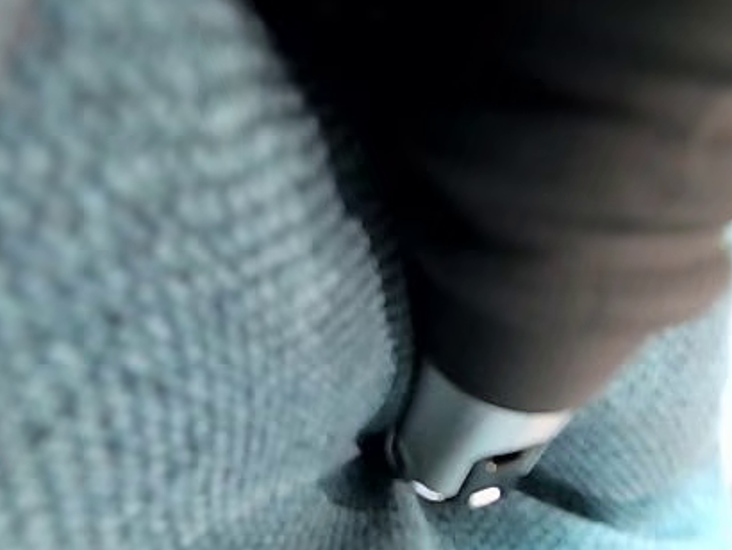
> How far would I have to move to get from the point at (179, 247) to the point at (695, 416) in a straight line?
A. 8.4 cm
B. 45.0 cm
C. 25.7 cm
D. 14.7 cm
A.
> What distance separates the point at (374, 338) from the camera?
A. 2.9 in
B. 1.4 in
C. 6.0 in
A.
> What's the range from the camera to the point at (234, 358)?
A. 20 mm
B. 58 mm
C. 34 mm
B.
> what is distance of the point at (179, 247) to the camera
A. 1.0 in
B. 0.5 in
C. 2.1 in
C.
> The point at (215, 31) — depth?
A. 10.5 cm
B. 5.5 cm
B.
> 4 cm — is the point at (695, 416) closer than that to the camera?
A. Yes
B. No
B.
